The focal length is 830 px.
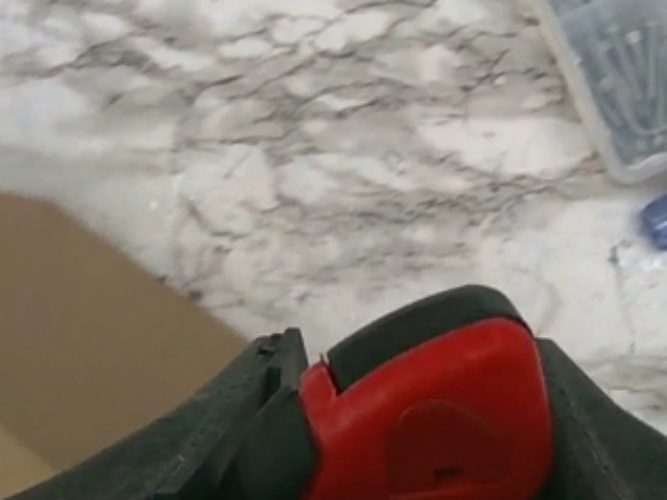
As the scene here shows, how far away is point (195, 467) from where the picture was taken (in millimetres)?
91

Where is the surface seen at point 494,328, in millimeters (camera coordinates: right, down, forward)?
(17, 8, 87)

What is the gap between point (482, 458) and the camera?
0.09m

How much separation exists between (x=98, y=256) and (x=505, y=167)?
0.17m

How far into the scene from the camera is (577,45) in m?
0.30

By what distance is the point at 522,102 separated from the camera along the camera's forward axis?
0.34 meters

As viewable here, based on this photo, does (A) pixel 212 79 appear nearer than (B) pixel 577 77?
No

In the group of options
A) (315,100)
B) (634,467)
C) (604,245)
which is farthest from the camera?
(315,100)

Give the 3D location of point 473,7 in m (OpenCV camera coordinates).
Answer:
(0.060, -0.104, 0.351)

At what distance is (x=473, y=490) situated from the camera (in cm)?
8.9

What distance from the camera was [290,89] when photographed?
0.37 meters

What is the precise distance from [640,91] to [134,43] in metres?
0.22

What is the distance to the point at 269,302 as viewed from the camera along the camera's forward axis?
0.36m

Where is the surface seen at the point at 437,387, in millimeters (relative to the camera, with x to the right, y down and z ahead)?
(11, 14, 85)

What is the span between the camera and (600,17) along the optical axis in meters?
0.30

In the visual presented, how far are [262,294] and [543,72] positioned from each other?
0.499 feet

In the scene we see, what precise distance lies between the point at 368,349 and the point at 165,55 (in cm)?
31.6

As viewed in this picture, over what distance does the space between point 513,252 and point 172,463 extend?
26.4 cm

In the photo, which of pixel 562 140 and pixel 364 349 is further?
pixel 562 140

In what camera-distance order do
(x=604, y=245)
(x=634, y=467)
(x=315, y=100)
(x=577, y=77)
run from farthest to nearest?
(x=315, y=100)
(x=604, y=245)
(x=577, y=77)
(x=634, y=467)

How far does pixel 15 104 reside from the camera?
39.6 centimetres

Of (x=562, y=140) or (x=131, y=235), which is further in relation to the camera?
(x=131, y=235)

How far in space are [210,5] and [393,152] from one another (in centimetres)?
10.8
